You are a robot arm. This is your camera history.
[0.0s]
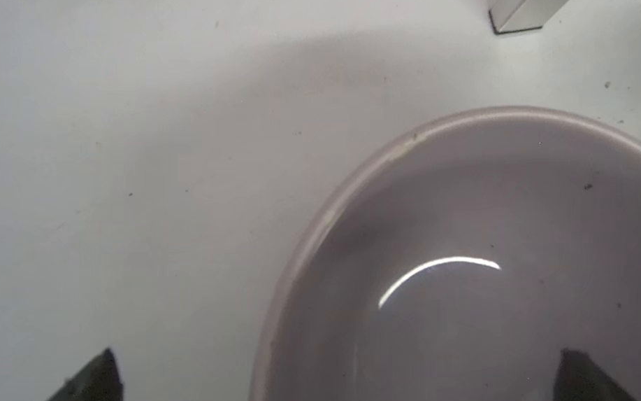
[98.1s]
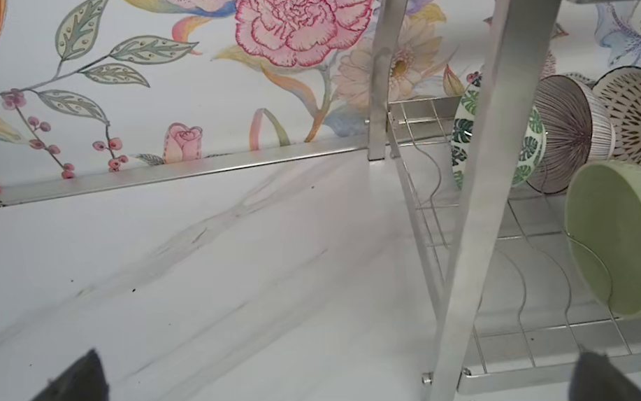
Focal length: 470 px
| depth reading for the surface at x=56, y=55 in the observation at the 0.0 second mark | 159 mm |
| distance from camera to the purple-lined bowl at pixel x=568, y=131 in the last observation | 488 mm |
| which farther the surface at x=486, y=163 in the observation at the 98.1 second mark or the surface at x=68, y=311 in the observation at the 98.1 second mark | the surface at x=68, y=311 in the observation at the 98.1 second mark |
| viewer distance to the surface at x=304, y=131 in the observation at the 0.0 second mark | 161 mm |
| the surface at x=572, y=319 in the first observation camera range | 142 mm |
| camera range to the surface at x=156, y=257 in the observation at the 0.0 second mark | 156 mm |
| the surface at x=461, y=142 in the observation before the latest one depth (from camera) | 105 mm |
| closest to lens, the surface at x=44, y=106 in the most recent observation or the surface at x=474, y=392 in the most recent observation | the surface at x=474, y=392 in the most recent observation |
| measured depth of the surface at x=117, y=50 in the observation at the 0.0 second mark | 160 mm |
